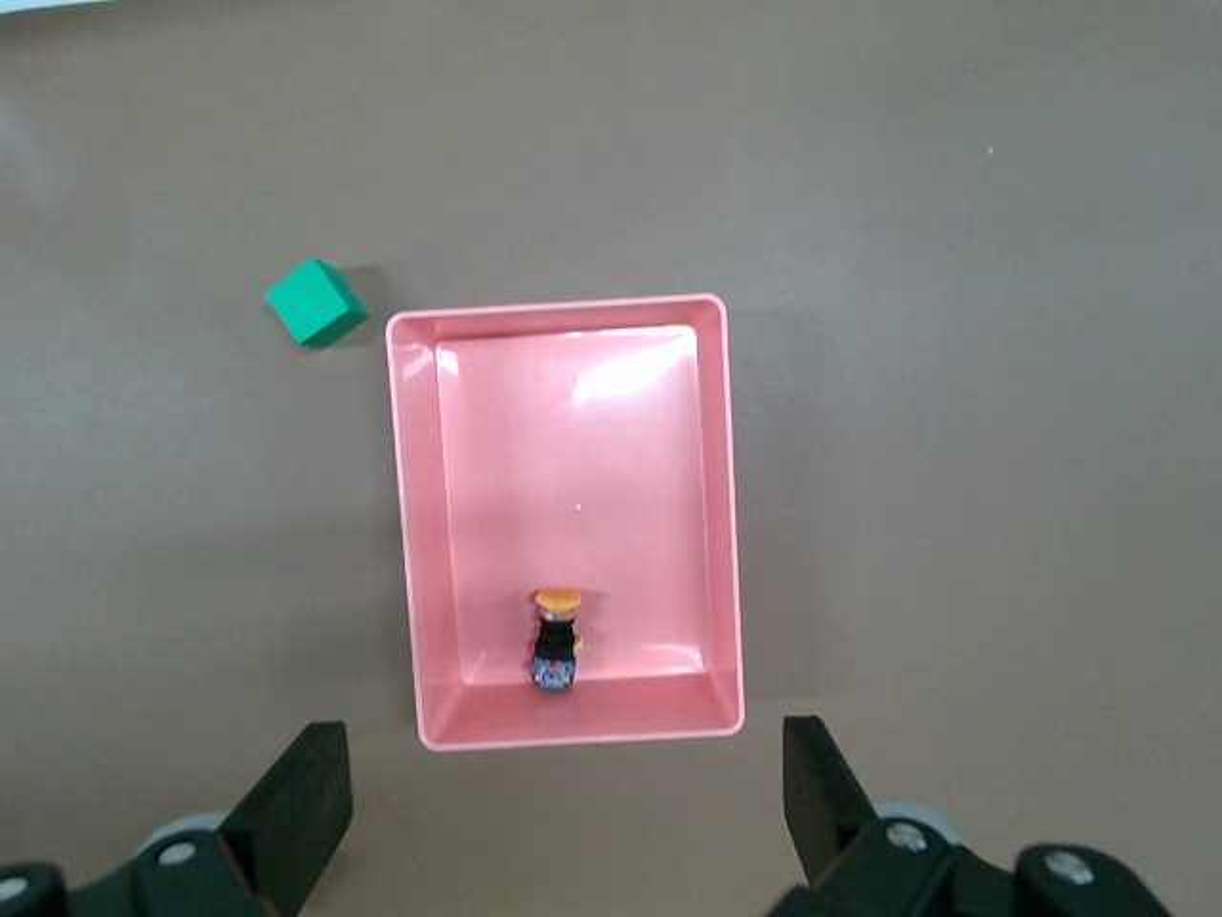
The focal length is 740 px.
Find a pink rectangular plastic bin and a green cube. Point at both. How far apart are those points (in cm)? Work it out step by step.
Pink rectangular plastic bin: pixel (562, 428), depth ≈ 62.3 cm
Green cube: pixel (316, 304), depth ≈ 56.7 cm
Offset in the image plane ≈ 20.8 cm
Depth offset = 62.3 − 56.7 = 5.6 cm
Total distance = √(offset in the image plane² + depth offset²) = √(20.8² + 5.6²) = 21.5 cm
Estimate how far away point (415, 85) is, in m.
0.602
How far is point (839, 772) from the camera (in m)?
0.125
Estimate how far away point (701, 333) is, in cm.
58.9
